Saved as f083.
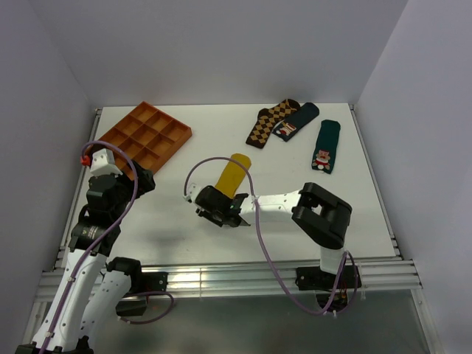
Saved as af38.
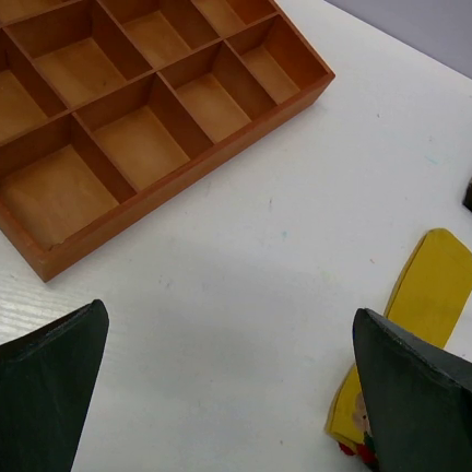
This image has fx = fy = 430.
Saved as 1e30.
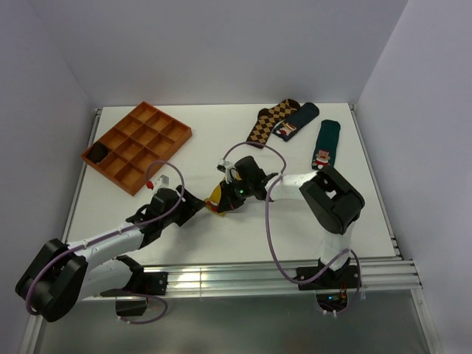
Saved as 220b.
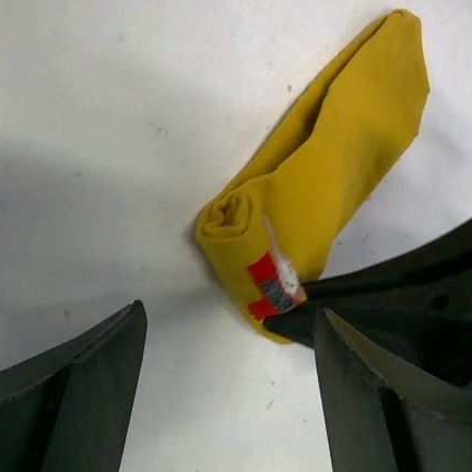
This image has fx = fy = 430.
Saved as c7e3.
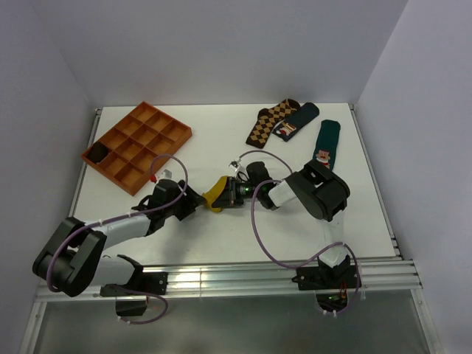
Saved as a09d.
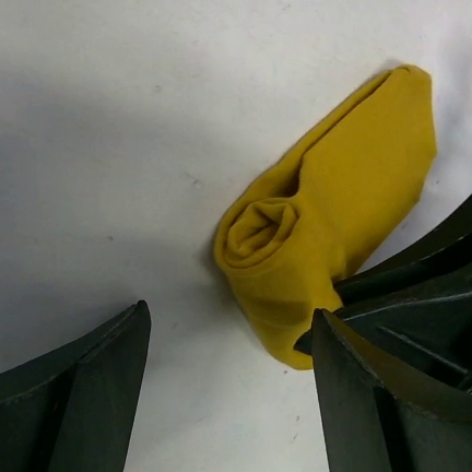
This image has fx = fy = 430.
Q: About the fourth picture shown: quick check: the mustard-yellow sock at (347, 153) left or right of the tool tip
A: right
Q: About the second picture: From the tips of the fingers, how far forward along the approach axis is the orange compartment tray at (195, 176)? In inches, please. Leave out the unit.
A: 8.9
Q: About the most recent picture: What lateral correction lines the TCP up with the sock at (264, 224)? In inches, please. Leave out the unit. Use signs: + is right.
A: +0.5
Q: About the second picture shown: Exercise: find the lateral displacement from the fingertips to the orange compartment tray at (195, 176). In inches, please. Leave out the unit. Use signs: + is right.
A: -1.7
